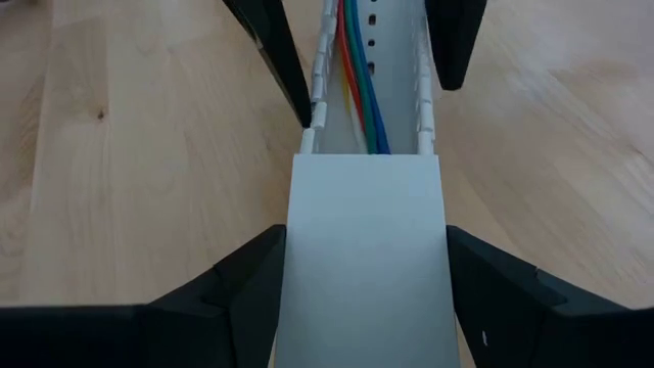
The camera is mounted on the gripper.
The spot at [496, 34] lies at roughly 0.22m from the camera.
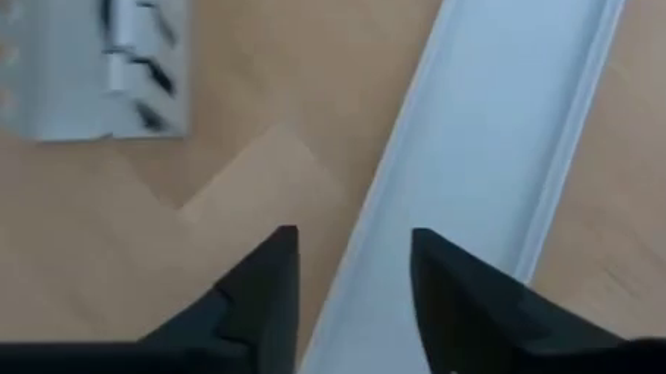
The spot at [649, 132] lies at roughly 0.16m from the camera.
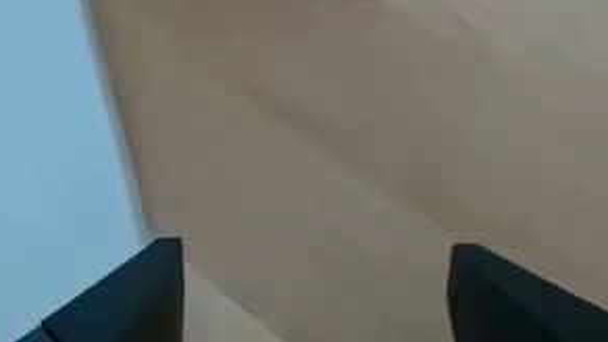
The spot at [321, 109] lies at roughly 0.17m from the camera.
